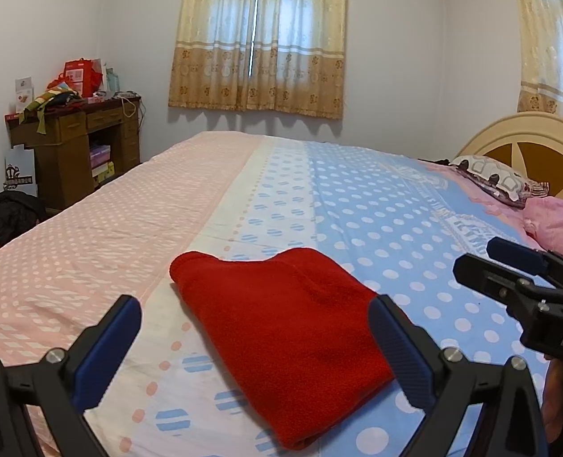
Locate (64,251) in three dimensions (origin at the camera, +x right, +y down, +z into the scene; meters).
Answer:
(-0.362, 0.043, 0.349)

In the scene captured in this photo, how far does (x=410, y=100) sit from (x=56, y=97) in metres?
2.68

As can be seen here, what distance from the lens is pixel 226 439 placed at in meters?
0.17

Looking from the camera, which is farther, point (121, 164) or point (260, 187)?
point (121, 164)

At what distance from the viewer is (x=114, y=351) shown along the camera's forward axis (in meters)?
0.08

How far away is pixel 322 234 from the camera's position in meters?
0.55

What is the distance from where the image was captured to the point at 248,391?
0.19m

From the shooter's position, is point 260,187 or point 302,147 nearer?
point 260,187

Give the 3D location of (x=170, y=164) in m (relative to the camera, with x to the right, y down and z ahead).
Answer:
(-0.369, -0.213, 0.836)

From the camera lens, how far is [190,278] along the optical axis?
0.29 metres

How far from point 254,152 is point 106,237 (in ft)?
2.54

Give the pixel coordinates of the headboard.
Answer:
(528, 137)

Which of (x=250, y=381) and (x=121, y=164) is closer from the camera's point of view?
(x=250, y=381)

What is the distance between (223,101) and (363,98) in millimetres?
1177

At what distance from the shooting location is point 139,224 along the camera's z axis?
476mm

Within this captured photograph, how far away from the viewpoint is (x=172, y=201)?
1.914ft

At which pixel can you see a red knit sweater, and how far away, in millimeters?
(286, 334), 219 millimeters

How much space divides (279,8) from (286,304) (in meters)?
2.35

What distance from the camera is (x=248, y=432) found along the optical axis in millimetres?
183

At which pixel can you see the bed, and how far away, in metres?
(153, 236), 0.450 metres
